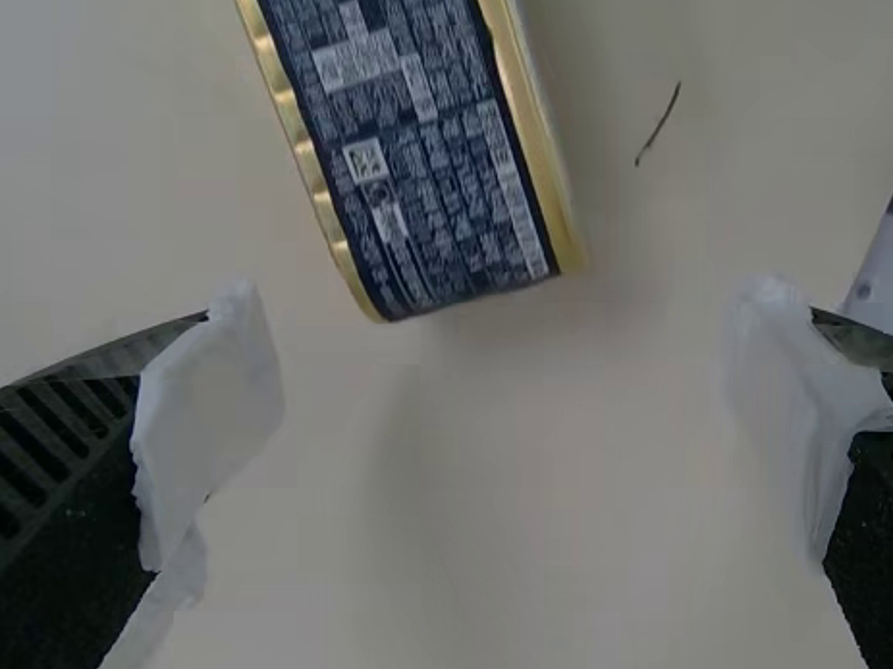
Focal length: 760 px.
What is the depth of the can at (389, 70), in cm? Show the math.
True span ~ 4.8 cm
Edges: (274, 104), (521, 33)
Span in pixels = sqrt((521 - 274)**2 + (104 - 33)**2) = 257 px
Depth = focal length * true span / span in pixels = 760 * 4.8 / 257 = 14.2 cm
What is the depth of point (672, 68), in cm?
18.9
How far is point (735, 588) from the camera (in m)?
0.235
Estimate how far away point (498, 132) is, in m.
0.143
